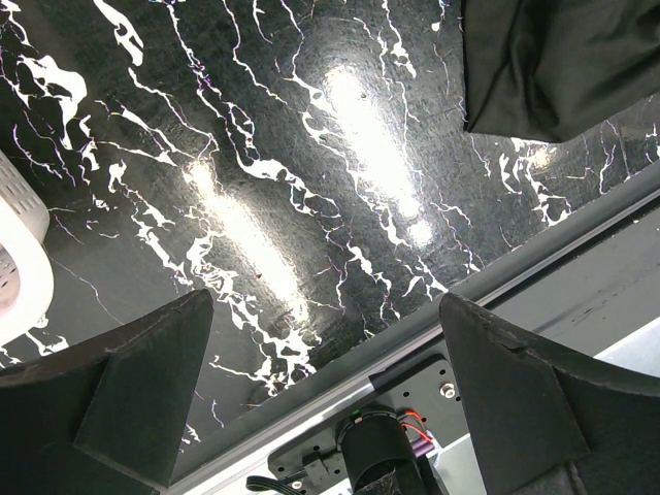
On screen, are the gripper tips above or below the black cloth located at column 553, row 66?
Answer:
In the image, the gripper tips are below the black cloth located at column 553, row 66.
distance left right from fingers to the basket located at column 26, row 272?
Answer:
Maybe 14.5 cm to the left.
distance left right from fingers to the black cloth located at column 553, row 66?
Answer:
Maybe 14.9 cm to the right.
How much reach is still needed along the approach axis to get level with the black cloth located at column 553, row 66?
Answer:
The black cloth located at column 553, row 66 is 18.6 cm ahead.
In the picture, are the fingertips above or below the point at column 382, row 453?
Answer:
In the picture, the fingertips are above the point at column 382, row 453.
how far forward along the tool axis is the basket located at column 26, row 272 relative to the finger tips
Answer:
Approximately 3.3 cm.
